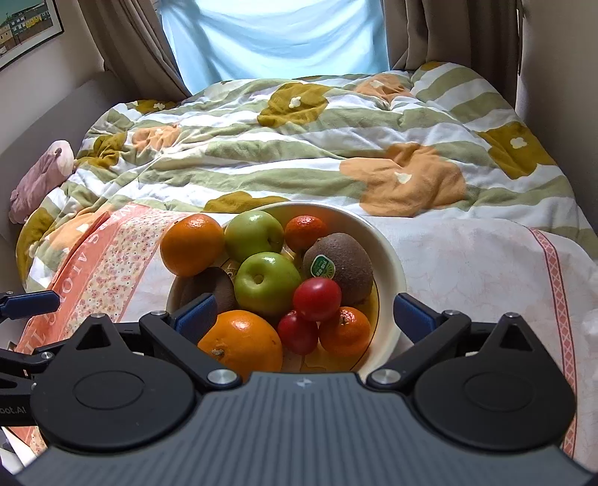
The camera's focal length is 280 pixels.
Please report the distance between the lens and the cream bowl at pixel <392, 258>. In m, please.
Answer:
0.211
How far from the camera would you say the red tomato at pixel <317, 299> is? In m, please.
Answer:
0.179
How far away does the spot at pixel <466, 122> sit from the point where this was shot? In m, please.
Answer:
0.711
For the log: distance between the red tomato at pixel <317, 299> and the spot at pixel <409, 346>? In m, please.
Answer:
0.086
